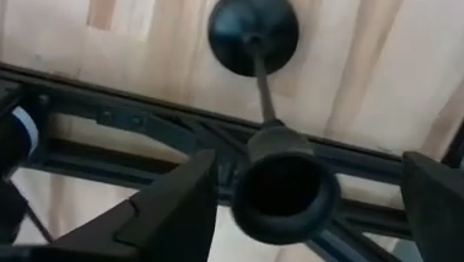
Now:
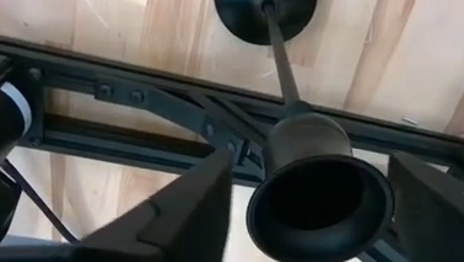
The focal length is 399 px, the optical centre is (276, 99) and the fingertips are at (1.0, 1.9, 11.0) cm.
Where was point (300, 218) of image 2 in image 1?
[270, 208]
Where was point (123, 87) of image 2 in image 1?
[123, 113]
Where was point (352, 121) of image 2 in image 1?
[332, 147]
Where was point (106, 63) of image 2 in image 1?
[108, 91]
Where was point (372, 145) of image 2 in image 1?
[350, 169]
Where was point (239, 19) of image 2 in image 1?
[229, 53]
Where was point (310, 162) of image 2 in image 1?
[279, 157]
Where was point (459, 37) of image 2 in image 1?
[426, 72]
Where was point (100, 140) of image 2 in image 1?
[98, 163]
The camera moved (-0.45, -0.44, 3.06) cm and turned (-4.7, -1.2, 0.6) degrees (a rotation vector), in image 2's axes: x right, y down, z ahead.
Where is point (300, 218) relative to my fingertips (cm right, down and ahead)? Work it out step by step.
Match in image 1: (270, 208)
Lens distortion: small
Corrected for the turn = (270, 208) rotated by (4.7, 1.2, -0.6) degrees = (279, 174)
Disparity in y = 174 - 218 = -44 px
Pixels from centre = 174 - 99 = 75 px
Depth = (focal length * move down - pixels from centre * move ahead) / disparity = (399 * (-0.44) - 75 * 3.06) / (-44) = (-175.56 - 229.5) / (-44) = -405.06 / (-44) = 9.2 cm
Right of the camera = (x - centre x) * depth / focal length = (300 - 276) * 9.2 / 399 = 0.6 cm
Down from the camera = (y - centre y) * depth / focal length = (218 - 99) * 9.2 / 399 = 2.7 cm
Offset = (right, down, depth) - fingertips = (0.6, 2.7, 9.2) - (1.0, 1.9, 11.0) = (-0.4, 0.8, -1.8) cm
Would closing now pinch that exact spot? yes
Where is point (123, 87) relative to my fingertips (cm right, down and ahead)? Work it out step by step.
Match in image 1: (123, 113)
Lens distortion: small
Corrected for the turn = (123, 113) rotated by (4.7, 1.2, -0.6) degrees = (132, 82)
Disparity in x = 132 - 123 = 9 px, too small to triangulate
Depth ~ 27.2 cm
Right of the camera = (x - centre x) * depth / focal length = (123 - 276) * 27.2 / 399 = -10.4 cm
Down from the camera = (y - centre y) * depth / focal length = (87 - 99) * 27.2 / 399 = -0.8 cm
Offset = (right, down, depth) - fingertips = (-10.4, -0.8, 27.2) - (1.0, 1.9, 11.0) = (-11.4, -2.7, 16.2) cm
Would closing now pinch that exact spot? no
